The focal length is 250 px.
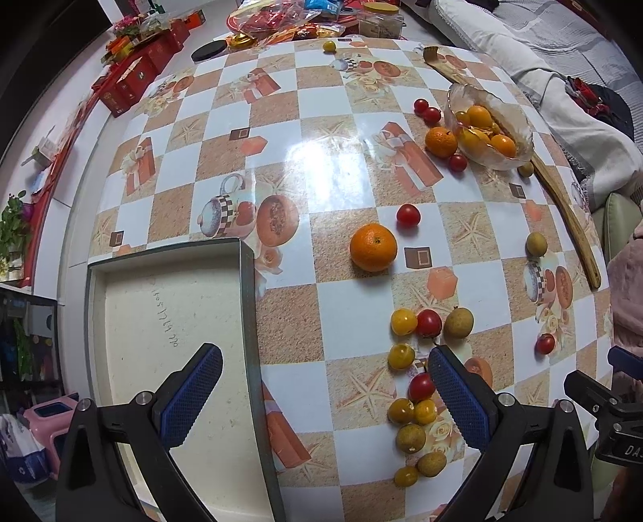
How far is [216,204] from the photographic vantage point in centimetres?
23.5

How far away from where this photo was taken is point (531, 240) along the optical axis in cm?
19.6

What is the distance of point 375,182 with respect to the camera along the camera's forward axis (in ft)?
0.76

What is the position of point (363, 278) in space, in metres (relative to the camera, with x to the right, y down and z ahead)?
(0.034, 0.003, 0.212)

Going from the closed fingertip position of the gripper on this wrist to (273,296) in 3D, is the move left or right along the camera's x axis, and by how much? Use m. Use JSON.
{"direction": "left", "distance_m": 0.044}

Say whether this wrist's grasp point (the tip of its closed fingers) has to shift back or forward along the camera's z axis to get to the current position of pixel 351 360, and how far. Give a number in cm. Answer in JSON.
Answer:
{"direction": "forward", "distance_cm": 6.8}

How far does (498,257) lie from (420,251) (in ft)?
0.30

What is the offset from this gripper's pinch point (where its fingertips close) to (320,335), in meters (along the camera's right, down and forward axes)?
(-0.003, 0.017, 0.073)

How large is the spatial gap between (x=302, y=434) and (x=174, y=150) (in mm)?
364

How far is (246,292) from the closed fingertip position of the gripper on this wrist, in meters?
0.09

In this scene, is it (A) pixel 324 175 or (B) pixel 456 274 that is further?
(A) pixel 324 175

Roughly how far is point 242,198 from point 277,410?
0.21 metres

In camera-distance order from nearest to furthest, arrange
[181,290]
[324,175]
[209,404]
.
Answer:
[209,404] → [181,290] → [324,175]

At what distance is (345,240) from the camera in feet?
0.72

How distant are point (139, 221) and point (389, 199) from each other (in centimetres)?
28.9

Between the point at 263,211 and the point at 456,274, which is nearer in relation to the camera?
the point at 456,274

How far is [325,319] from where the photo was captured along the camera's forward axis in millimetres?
207

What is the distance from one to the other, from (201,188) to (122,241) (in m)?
0.13

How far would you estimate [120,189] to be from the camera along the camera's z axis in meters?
0.25

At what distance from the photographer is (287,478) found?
0.17 metres

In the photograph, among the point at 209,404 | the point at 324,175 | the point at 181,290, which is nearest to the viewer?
the point at 209,404

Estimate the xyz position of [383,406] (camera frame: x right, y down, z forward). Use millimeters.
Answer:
(51, 115, 188)

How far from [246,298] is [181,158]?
21.7cm

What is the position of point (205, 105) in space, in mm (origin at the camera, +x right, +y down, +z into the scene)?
(-176, -250, 274)

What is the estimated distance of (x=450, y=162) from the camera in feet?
0.74

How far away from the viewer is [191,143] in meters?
0.26

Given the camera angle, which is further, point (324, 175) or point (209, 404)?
point (324, 175)
